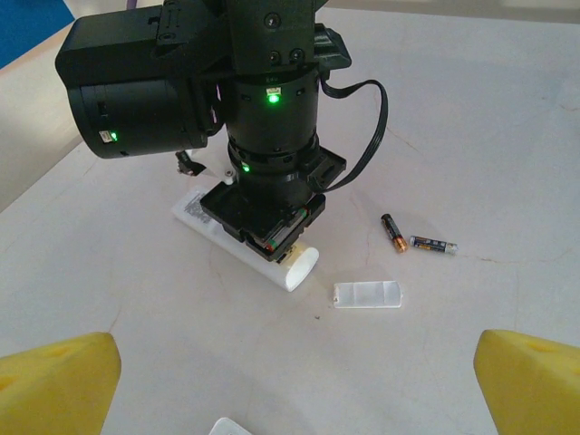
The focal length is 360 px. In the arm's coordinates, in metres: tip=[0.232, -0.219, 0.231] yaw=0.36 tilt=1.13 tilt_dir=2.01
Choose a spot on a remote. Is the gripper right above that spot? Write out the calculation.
Remote: pixel (297, 270)
Going straight down, the gripper lands: below the picture
Gap right in the picture ≈ -0.034 m
Gap up in the picture ≈ 0.139 m
Picture right, in the arm's axes = (cos(yaw), sin(yaw)) = (cos(0.36), sin(0.36)) = (0.936, 0.352)
Picture up, in the arm's axes = (-sin(yaw), cos(yaw)) = (-0.352, 0.936)
Move = gap right × picture right + gap up × picture up = -0.034 × (0.936, 0.352) + 0.139 × (-0.352, 0.936) = (-0.081, 0.118) m
Target = tip + move = (0.232, -0.219) + (-0.081, 0.118) = (0.151, -0.101) m
Distance to move = √((-0.081)² + 0.118²) = 0.143 m
Lined up (within 0.02 m)? 0.143 ≥ 0.02, so no
